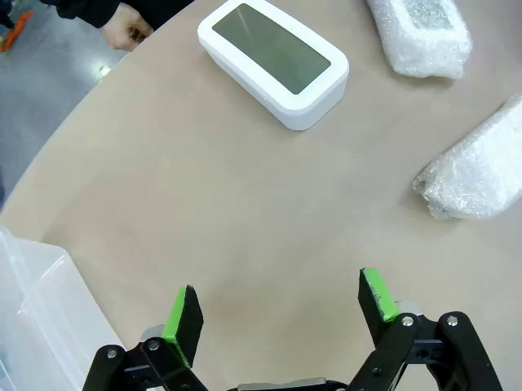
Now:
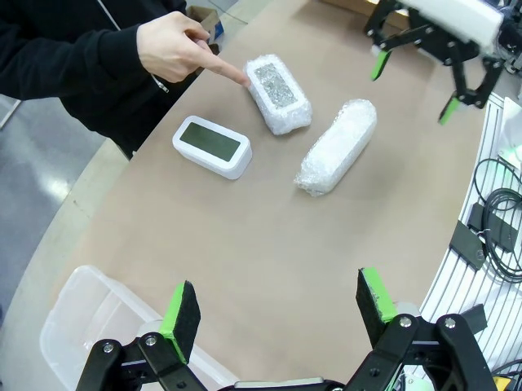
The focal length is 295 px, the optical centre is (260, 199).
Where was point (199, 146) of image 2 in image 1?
[248, 50]
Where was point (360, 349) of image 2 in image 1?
out of view
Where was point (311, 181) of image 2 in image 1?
[461, 203]
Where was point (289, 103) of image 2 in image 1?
[439, 26]
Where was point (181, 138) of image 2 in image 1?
[216, 27]
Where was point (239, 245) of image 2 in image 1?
[270, 260]
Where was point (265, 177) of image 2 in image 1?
[357, 146]
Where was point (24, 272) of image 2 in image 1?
[35, 159]
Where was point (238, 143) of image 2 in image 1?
[326, 64]
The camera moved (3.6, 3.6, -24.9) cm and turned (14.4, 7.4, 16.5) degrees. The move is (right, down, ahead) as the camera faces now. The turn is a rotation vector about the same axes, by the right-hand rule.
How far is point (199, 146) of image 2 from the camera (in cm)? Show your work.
Match in image 1: (248, 50)
Lens distortion: too large to triangulate
Depth ≈ 49.5 cm
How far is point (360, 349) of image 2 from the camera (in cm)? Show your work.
Match in image 1: out of view, so can't triangulate
Depth ≈ 40.1 cm
